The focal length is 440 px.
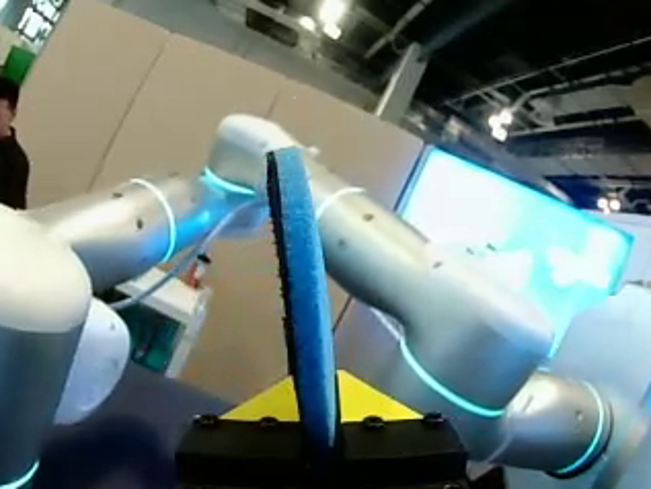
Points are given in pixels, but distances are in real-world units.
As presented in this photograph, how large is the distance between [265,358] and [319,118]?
1.28 metres

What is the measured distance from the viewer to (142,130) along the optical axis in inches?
84.99

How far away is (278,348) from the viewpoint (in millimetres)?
2217

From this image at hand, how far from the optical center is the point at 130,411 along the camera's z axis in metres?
0.80

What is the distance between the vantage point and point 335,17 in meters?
6.41

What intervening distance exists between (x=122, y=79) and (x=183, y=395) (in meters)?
1.90

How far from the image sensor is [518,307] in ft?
1.15

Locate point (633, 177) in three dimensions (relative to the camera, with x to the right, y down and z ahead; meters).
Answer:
(5.590, -1.084, 6.374)

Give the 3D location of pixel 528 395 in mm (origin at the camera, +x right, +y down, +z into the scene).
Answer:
(205, 157, 390)

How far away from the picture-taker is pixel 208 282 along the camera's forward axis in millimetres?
2160

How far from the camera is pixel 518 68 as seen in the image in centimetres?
585.3

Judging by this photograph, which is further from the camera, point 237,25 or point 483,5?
point 237,25

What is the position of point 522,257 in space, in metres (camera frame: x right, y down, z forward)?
(0.848, 0.069, 1.740)

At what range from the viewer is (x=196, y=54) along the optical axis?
216.3 centimetres

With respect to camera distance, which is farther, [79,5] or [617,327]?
[79,5]

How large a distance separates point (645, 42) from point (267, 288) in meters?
5.36

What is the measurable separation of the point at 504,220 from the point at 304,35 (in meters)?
6.48

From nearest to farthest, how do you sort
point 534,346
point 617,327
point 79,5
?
point 534,346, point 617,327, point 79,5

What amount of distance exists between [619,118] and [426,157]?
561.9cm

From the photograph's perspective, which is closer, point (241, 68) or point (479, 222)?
point (479, 222)

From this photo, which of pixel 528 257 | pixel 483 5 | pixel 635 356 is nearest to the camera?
pixel 635 356

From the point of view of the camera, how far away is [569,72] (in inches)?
212.22

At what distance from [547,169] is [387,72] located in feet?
11.38
